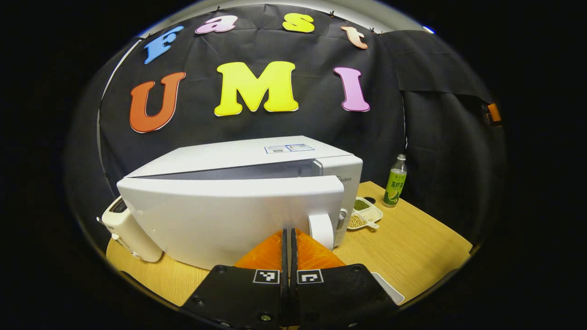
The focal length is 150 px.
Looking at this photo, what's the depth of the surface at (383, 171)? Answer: ~0.752m
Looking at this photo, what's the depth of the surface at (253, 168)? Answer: ~0.185m
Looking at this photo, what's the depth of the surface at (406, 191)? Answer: ~0.729m
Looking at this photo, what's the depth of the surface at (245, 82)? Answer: ~0.510m
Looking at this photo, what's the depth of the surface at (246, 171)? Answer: ~0.183m
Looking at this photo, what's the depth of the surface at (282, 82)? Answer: ~0.560m
